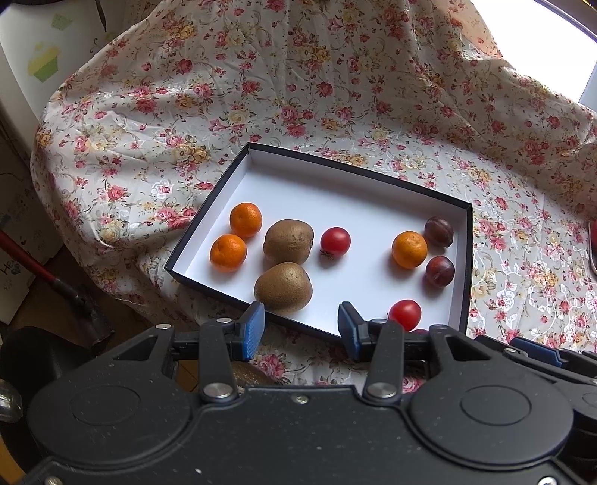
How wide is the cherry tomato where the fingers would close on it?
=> About 33 mm
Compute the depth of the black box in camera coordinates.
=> About 280 mm
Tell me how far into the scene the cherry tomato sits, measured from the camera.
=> About 298 mm
